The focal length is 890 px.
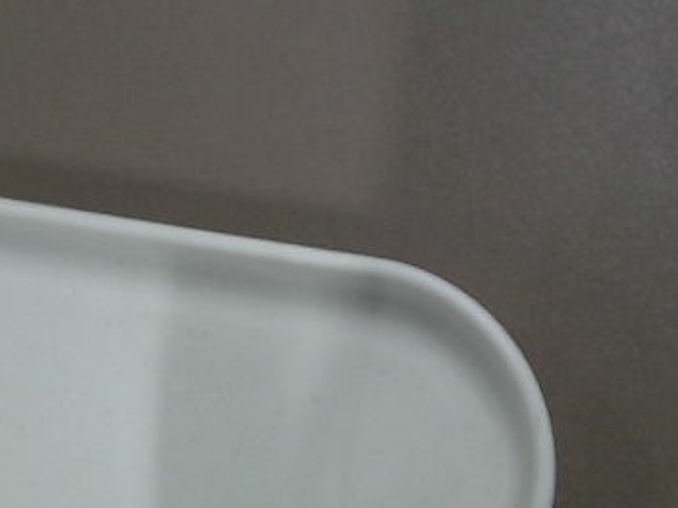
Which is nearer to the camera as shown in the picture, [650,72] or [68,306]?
[650,72]

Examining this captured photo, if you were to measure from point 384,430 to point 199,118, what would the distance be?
0.236 ft

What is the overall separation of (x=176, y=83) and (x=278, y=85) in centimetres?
2.1

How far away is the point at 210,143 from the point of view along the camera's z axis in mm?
181

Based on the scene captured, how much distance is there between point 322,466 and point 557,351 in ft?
0.164

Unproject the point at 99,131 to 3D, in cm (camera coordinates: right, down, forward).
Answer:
(-4.9, -2.5, 18.7)

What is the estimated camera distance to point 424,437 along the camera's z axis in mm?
166

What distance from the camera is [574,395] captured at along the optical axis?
16.0cm

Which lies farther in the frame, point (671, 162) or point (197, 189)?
point (197, 189)

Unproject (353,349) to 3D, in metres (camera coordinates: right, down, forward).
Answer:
(0.003, 0.018, 0.170)

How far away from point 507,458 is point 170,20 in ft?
0.359

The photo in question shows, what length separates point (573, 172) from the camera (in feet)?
0.533

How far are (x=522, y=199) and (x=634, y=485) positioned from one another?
56mm

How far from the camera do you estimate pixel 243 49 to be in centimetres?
18.0

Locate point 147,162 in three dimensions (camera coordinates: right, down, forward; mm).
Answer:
(-39, -18, 184)

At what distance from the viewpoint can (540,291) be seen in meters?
0.163

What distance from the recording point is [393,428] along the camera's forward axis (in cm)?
16.7

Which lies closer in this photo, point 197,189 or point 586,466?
point 586,466

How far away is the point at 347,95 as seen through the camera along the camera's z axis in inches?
6.86

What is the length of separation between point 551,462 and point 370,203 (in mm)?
59

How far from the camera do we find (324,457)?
0.559ft
